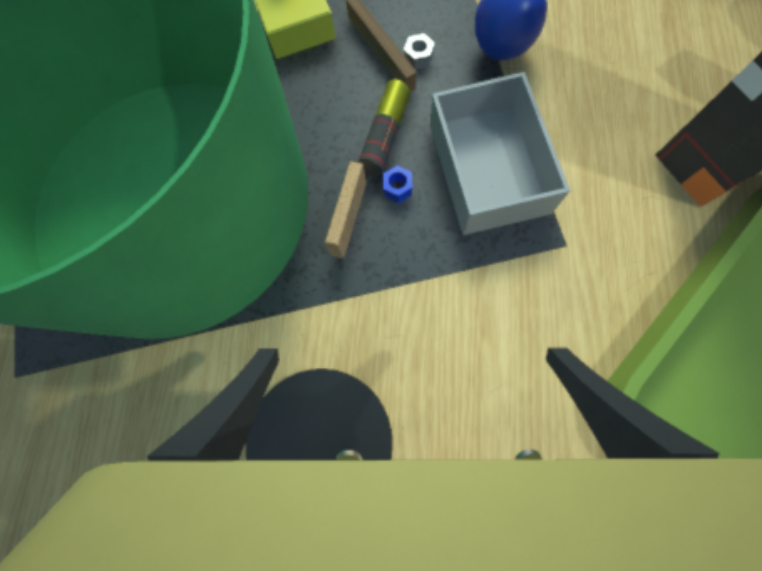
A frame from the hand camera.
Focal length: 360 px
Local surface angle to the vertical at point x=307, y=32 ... 0°
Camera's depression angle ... 72°
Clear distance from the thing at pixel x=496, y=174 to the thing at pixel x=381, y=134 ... 2 cm
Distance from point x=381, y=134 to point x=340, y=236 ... 8 cm
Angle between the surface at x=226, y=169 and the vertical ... 3°
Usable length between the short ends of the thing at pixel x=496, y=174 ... 8 cm
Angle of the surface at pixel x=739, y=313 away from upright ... 90°
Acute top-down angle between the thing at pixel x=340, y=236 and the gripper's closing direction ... 75°
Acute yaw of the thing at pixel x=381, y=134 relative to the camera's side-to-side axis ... 72°
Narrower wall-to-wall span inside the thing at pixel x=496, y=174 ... 6 cm
